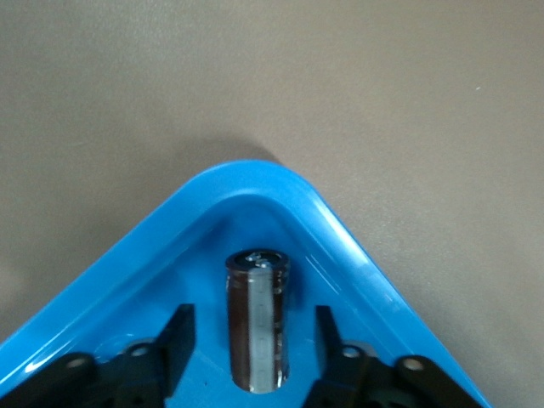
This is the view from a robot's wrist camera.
> Please report the left/right offset of the dark brown electrolytic capacitor at (x=258, y=327) from the gripper. Measure in centimetres. Answer in a sentence.
The left-right offset of the dark brown electrolytic capacitor at (x=258, y=327) with respect to the end effector is 0.4 cm to the right.
